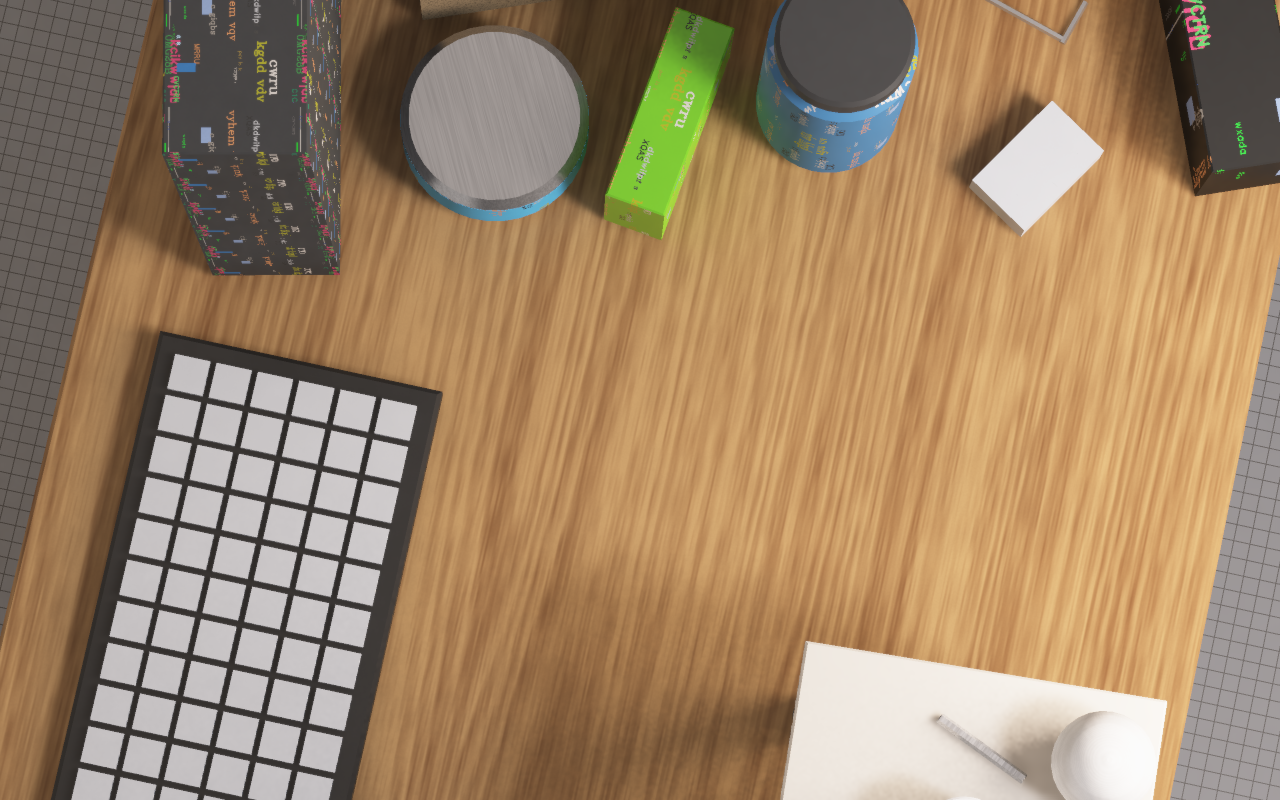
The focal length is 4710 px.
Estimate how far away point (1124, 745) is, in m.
1.913
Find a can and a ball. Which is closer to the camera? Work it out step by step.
Can: at (494, 123), depth ≈ 211.1 cm
Ball: at (1103, 758), depth ≈ 191.0 cm
Depths: 191.0 < 211.1
Closer to the camera: ball
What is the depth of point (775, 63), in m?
2.029
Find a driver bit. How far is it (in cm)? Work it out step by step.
Position in the image: (981, 748)
Edge pixels: (939, 717), (1023, 778)
Span in pixels = √((1023 − 939)² + (778 − 717)²) = 104 px
True span ≈ 4.3 cm
Distance = focal length × true span ÷ span in pixels = 4710 × 4.3 ÷ 104 = 194.7 cm
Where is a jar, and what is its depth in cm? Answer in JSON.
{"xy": [835, 80], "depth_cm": 201.1}
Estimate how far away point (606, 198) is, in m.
2.089
